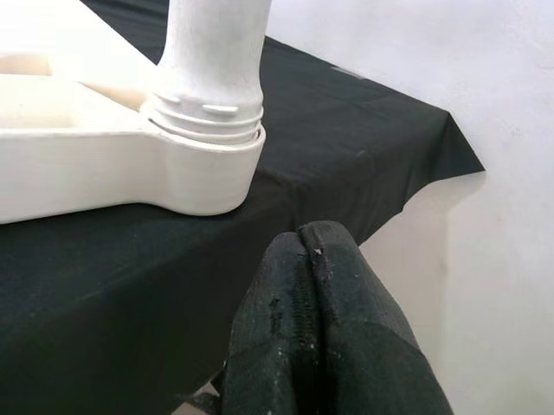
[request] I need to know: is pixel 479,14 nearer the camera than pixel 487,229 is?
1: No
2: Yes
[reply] 2
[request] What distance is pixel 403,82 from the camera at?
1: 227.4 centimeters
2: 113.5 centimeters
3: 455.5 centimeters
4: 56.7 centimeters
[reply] 4
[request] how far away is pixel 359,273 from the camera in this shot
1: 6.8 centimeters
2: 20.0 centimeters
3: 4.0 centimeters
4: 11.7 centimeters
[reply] 1
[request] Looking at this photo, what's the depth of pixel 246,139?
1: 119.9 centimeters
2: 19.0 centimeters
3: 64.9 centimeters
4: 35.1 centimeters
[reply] 2
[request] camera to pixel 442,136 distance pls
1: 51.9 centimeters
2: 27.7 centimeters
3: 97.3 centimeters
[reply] 1
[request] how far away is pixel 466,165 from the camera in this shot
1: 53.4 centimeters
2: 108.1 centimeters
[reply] 1
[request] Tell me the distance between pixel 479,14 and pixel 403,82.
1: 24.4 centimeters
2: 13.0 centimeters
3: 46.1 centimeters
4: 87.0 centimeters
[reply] 2
